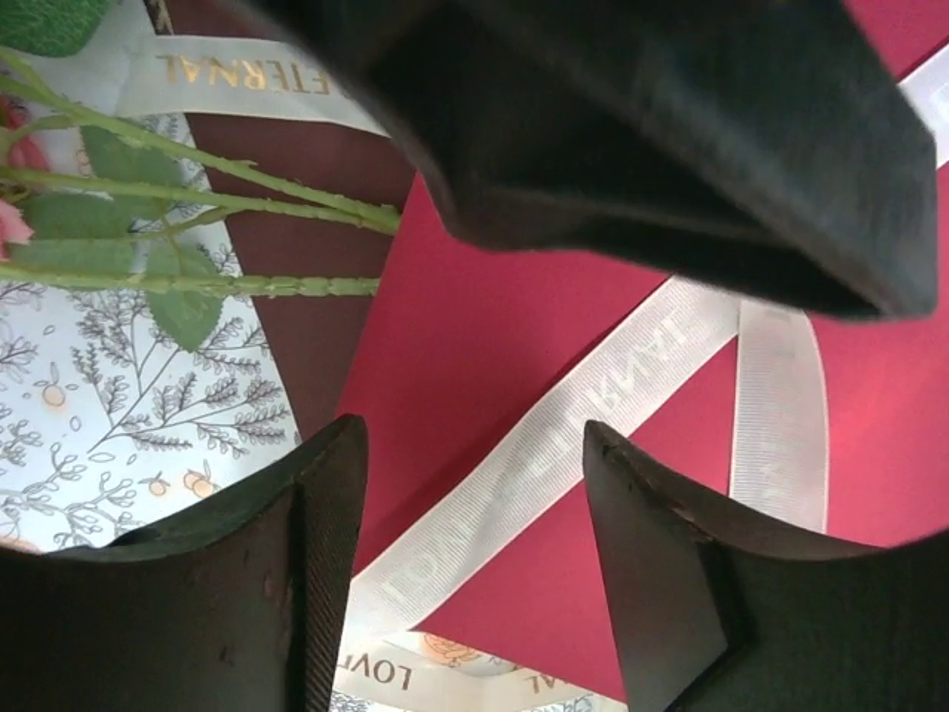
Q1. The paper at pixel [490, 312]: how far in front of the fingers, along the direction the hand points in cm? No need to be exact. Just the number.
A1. 3

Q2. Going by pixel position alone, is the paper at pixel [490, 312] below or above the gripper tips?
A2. above

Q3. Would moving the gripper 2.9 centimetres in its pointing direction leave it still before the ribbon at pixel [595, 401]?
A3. no

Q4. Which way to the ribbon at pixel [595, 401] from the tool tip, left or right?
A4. right

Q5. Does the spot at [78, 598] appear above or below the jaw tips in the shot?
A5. below

